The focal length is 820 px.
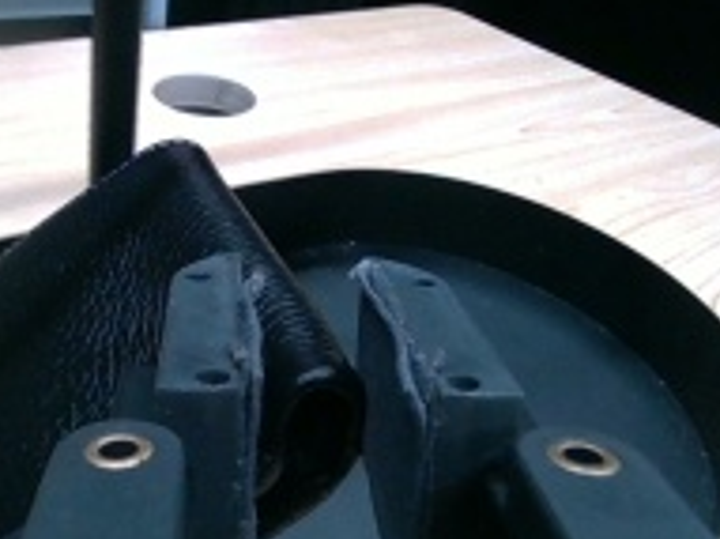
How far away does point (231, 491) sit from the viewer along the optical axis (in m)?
0.077

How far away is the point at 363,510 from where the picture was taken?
0.645 ft

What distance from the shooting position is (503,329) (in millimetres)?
270

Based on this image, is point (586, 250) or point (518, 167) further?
point (518, 167)

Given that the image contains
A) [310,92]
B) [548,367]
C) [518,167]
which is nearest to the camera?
[548,367]

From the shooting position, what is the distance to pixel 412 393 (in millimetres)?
84

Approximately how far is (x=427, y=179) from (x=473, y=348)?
199mm

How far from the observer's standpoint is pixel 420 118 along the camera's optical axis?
0.411m

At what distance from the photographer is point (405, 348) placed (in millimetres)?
90

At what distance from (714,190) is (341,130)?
0.564 ft

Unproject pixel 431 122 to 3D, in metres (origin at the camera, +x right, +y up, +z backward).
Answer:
(0.033, 0.071, -0.411)

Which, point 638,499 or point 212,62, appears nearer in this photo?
point 638,499

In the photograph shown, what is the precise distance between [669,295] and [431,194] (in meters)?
0.079

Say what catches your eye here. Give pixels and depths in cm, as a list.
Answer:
- post (122, 1): 17.8 cm

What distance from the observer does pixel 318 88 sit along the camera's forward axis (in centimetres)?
42.2

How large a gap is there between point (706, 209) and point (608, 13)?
0.913 m

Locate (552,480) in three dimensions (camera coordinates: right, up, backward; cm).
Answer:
(1.5, -1.7, -7.0)

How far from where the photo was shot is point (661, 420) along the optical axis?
0.823 ft
